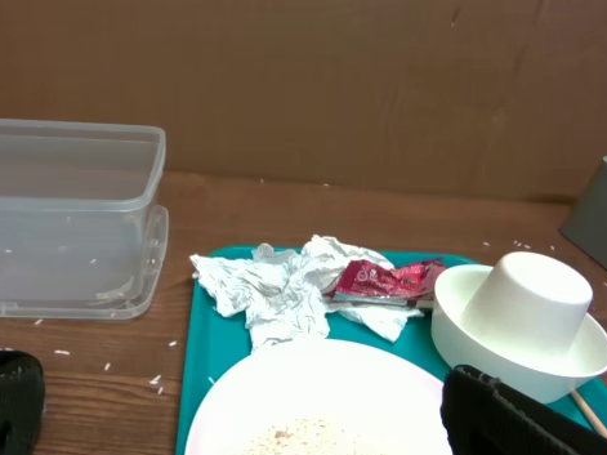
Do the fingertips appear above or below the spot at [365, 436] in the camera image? above
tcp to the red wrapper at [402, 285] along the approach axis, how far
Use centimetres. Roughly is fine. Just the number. 24
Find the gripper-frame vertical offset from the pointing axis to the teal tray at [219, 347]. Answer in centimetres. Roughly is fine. down: 15
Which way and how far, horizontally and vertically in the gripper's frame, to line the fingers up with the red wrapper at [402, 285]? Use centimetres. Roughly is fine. right: 14, down: 13
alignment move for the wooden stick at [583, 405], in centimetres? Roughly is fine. right: 24, down: 17
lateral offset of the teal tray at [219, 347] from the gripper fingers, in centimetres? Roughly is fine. left: 2
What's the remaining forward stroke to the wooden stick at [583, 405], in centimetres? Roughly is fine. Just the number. 14
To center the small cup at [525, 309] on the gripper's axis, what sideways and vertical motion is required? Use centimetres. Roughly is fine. right: 19, down: 10
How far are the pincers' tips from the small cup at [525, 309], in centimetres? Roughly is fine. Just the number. 26
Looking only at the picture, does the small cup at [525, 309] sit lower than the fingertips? no
